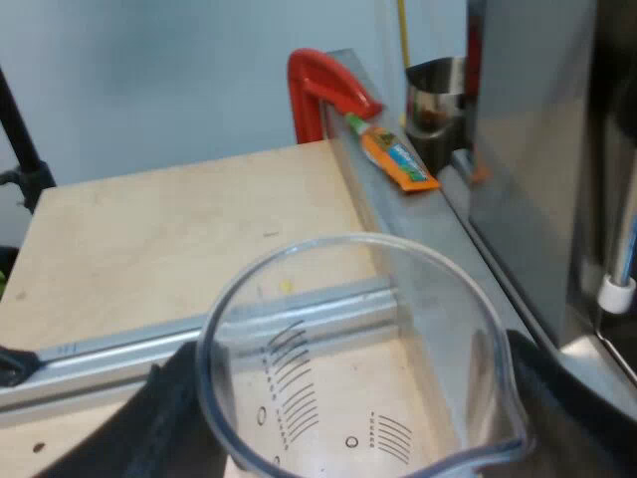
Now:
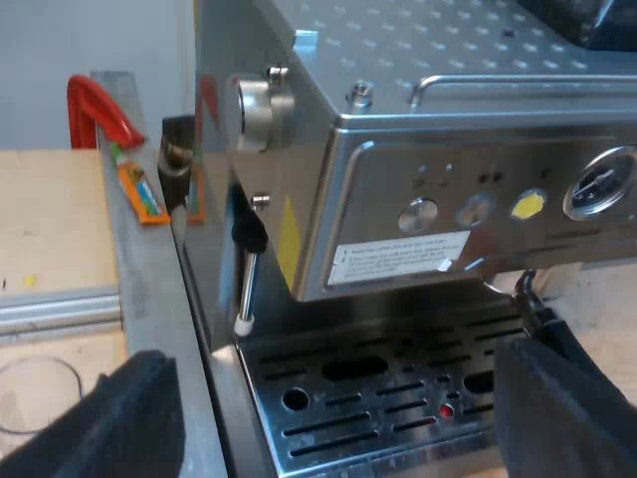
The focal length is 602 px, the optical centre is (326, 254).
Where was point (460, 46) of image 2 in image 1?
out of view
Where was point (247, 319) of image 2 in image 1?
[626, 284]
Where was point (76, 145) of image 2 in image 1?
[301, 139]
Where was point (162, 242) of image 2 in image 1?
[437, 212]
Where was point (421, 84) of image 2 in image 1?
out of view
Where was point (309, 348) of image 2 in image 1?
out of view
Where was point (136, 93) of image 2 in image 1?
[361, 65]
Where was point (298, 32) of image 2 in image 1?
out of view
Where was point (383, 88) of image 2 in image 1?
out of view
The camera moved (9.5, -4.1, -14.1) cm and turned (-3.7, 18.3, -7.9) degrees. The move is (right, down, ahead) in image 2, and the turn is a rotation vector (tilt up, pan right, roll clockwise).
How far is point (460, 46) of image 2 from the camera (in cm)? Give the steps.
Same point in image 1: out of view, so can't triangulate
Depth by eye ≈ 28.5 cm
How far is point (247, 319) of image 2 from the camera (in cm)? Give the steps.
Same point in image 1: (626, 284)
Lens distortion: small
Without the rotation = (626, 284) rotated by (3.7, -18.3, 7.9) degrees = (409, 268)
Parallax in x = 409 - 247 = 162 px
Pixels from centre = 409 - 326 = 83 px
Depth = (focal length * move right - pixels from centre * move ahead) / parallax = (602 * 9.5 - 83 * (-14.1)) / 162 = (5719 - (-1170.3)) / 162 = 6889.3 / 162 = 42.5 cm
